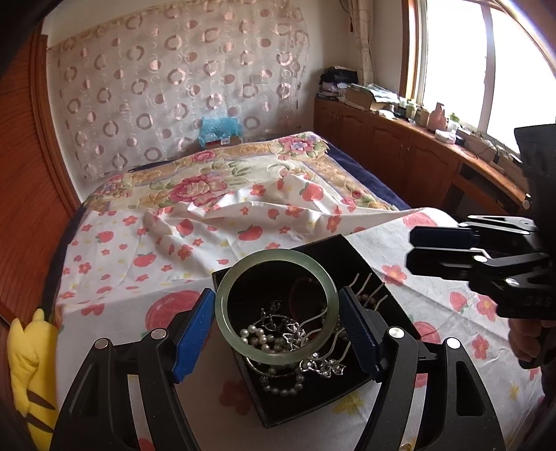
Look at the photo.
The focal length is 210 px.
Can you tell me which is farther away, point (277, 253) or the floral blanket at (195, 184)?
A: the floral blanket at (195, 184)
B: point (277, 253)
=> A
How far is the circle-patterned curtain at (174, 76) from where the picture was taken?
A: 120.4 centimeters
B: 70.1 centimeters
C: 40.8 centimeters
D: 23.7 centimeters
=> A
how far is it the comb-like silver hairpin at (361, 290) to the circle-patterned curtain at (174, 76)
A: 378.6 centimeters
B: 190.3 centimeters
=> B
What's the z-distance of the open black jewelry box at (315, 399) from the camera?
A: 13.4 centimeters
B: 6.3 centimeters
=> A
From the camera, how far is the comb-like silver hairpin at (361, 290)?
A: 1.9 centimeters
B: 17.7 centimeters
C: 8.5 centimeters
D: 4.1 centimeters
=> B
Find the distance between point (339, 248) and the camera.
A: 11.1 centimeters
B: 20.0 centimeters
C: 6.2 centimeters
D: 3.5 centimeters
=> B
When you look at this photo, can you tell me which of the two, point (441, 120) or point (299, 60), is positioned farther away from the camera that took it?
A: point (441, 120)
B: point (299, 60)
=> B
